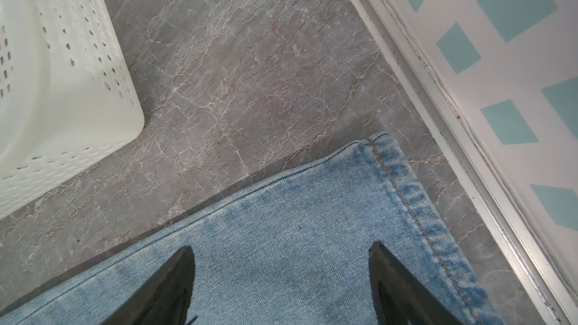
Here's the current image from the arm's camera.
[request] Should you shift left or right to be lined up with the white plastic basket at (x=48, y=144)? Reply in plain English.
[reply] Looks like left.
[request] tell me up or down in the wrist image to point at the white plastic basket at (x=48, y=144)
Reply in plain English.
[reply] In the picture, up.
